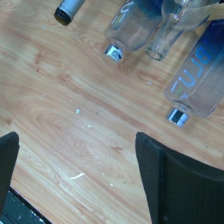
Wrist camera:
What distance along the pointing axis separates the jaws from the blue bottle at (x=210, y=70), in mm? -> about 161 millimetres
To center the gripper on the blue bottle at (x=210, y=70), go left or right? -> right
